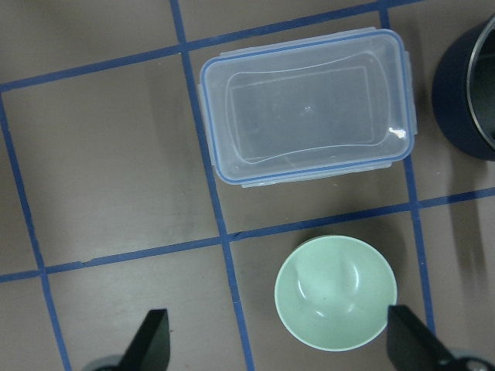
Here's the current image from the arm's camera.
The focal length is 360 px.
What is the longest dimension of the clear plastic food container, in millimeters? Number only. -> 206
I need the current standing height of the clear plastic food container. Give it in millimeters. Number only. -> 81
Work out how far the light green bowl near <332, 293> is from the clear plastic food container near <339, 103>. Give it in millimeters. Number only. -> 237
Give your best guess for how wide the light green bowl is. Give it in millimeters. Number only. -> 135
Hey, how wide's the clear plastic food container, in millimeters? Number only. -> 140
